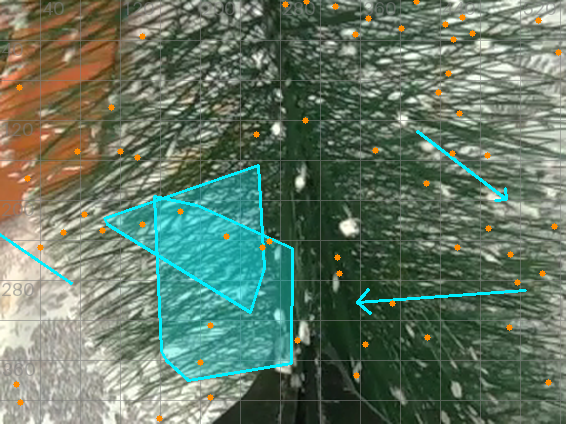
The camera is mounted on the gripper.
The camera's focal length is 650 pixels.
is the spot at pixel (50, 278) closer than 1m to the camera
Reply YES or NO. YES
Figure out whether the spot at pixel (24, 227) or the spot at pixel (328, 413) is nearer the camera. The spot at pixel (328, 413)
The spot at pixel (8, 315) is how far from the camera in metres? 0.509m
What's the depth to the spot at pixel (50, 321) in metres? 0.475m
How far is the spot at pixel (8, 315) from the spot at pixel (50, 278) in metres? 0.049m
